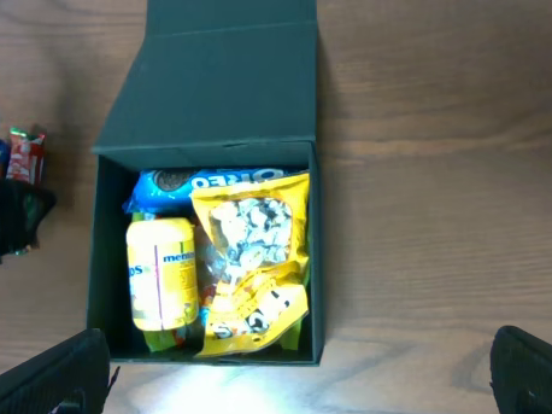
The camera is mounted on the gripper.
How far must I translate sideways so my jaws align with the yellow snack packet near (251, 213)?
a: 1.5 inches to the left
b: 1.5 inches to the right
a: 1.5 inches to the left
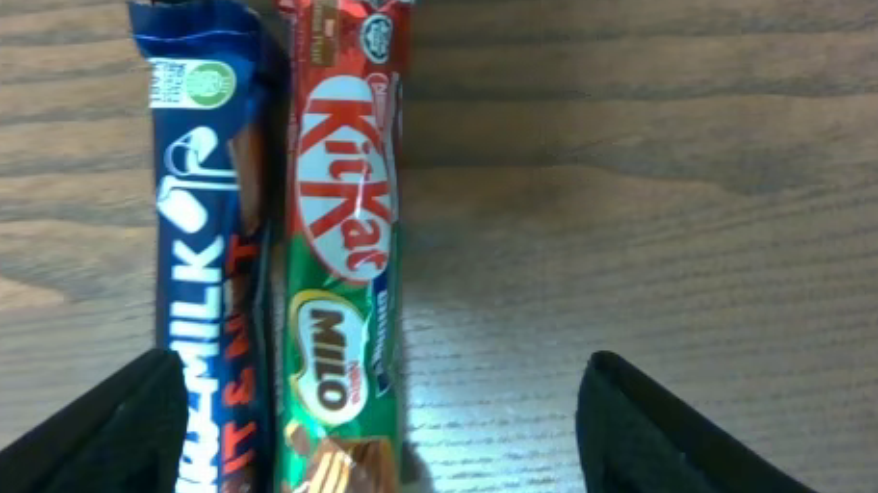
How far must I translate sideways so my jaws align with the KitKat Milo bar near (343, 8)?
0.2 inches to the left
